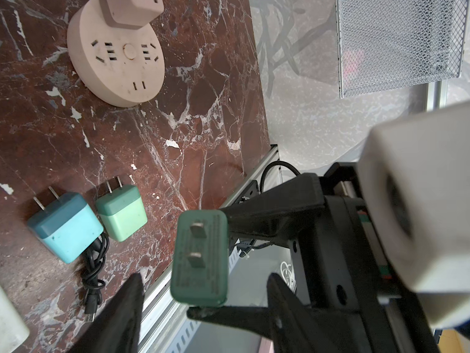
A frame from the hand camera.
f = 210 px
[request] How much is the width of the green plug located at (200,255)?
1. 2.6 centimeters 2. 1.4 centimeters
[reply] 1
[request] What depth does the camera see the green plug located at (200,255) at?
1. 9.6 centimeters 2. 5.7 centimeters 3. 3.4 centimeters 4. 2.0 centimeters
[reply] 1
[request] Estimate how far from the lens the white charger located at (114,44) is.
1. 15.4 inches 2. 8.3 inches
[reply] 2
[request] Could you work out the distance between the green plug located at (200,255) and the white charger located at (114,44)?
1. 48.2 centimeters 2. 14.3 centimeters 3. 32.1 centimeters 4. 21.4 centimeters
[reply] 4
